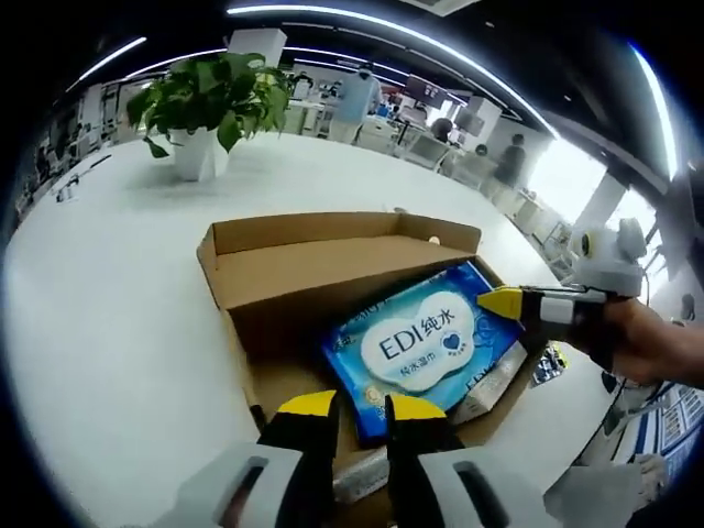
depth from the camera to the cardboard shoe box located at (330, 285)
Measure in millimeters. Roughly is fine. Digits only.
167

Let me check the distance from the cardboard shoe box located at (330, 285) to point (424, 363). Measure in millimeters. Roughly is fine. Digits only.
100

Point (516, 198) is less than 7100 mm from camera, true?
yes

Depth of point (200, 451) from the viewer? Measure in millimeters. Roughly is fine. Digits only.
117

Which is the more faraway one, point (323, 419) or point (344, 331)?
point (344, 331)

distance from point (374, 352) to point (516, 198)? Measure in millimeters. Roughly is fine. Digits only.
4253

